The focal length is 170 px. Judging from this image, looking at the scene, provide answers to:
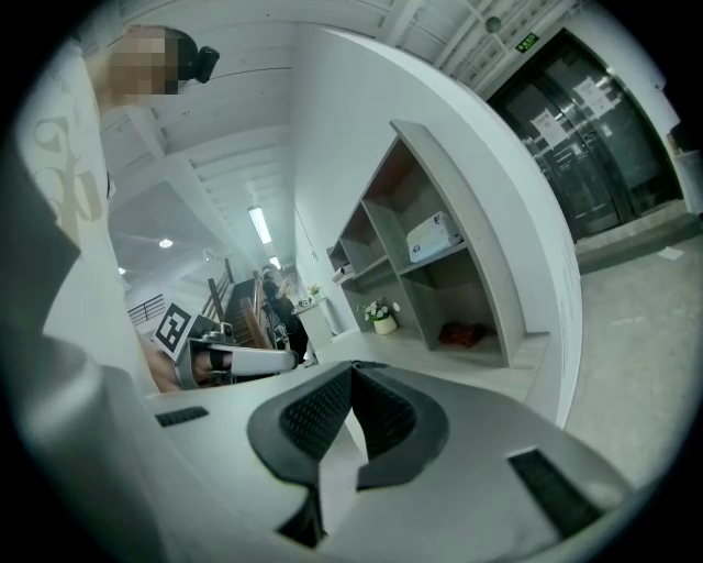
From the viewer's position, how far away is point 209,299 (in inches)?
126.71

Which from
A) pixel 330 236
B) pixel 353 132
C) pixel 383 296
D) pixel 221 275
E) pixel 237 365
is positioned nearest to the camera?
pixel 237 365

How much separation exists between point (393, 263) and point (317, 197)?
1.111m

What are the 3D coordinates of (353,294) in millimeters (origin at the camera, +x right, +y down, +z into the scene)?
(9, 110, 1110)

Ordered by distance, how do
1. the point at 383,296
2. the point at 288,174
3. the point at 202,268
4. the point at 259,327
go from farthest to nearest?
the point at 202,268, the point at 259,327, the point at 288,174, the point at 383,296

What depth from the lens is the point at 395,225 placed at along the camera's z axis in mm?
546

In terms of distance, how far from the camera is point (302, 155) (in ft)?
4.240

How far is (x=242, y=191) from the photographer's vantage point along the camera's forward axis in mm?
1951

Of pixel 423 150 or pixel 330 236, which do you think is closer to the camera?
pixel 423 150

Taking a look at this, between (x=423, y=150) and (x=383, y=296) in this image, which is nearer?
(x=423, y=150)

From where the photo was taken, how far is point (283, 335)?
69.09 inches

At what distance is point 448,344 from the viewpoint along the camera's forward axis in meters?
0.464

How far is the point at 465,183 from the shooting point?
0.321 metres

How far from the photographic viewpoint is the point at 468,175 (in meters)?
0.322

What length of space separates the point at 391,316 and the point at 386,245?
0.514m

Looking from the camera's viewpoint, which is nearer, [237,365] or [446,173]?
[237,365]

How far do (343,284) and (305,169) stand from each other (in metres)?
1.129

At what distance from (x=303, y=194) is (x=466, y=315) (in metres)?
1.798

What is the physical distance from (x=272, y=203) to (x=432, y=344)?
285.6cm

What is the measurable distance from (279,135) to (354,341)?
2192mm

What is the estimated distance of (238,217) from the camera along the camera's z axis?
7.776 ft

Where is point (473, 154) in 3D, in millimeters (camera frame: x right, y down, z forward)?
(291, -295, 287)

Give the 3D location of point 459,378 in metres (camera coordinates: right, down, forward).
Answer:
(0.247, 0.231, 0.306)
